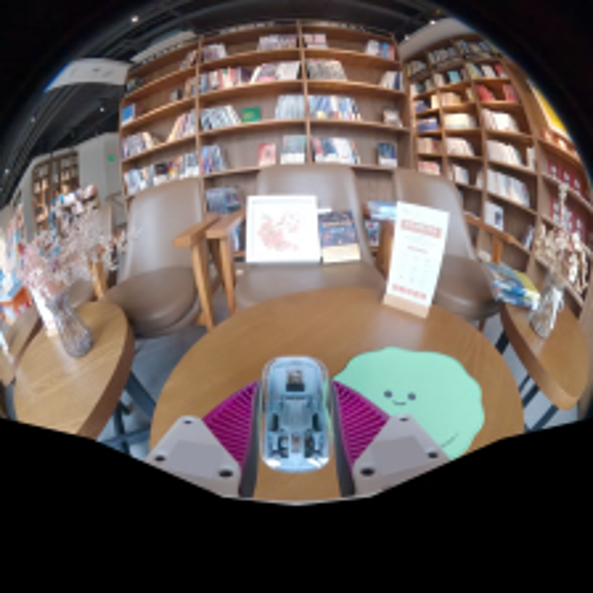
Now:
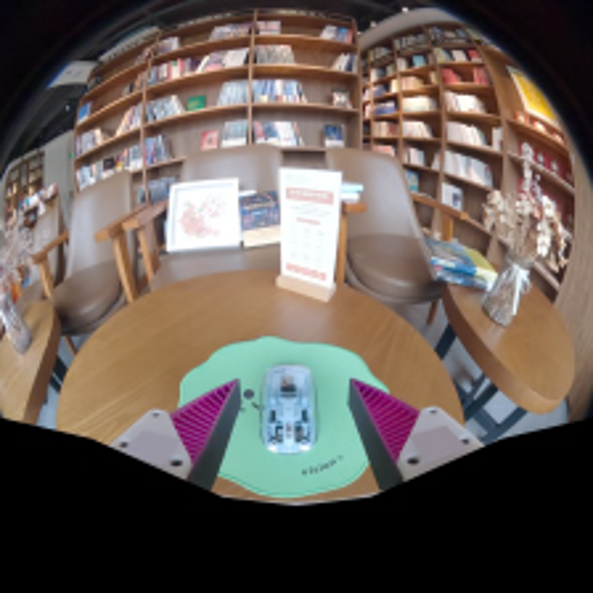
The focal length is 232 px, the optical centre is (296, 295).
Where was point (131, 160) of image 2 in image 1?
[186, 167]
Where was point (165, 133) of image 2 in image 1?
[221, 143]
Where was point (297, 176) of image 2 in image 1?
[412, 210]
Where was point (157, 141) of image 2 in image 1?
[215, 150]
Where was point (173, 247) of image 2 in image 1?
[252, 258]
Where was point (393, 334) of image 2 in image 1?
[476, 345]
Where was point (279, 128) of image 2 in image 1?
[337, 145]
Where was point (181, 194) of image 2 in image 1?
[258, 207]
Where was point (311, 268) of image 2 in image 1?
[414, 289]
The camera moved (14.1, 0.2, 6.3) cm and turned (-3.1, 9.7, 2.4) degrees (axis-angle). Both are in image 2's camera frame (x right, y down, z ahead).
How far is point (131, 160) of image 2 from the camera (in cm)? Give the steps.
In image 1: (186, 167)
Lens distortion: too large to triangulate
Depth ≈ 125.5 cm
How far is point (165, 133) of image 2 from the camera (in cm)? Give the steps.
In image 1: (221, 143)
Lens distortion: too large to triangulate
Depth ≈ 137.1 cm
